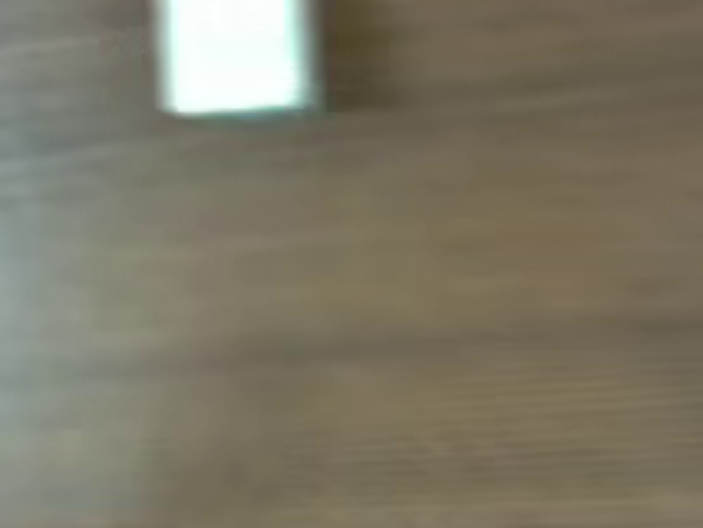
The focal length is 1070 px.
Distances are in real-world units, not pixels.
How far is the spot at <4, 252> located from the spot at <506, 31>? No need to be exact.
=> 140 mm
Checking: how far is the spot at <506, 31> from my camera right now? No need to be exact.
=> 269 mm
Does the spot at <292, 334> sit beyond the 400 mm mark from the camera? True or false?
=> False
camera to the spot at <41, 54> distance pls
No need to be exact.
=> 278 mm
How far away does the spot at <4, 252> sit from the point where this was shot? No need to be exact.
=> 282 mm
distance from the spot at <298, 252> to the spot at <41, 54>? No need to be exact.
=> 84 mm
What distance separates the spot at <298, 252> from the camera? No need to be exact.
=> 276 mm
